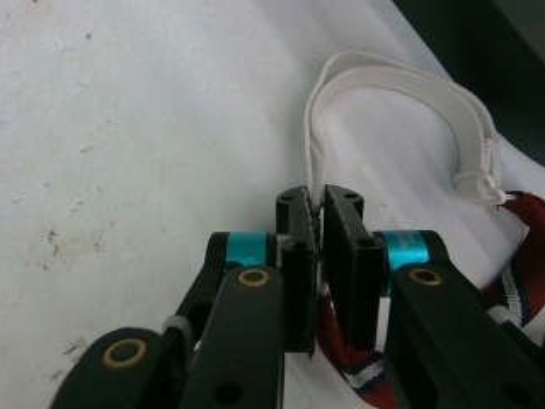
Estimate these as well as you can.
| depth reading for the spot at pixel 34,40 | 12 centimetres |
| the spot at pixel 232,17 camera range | 12 centimetres |
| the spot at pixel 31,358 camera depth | 11 centimetres |
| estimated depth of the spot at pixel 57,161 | 11 centimetres |
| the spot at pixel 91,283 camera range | 11 centimetres |
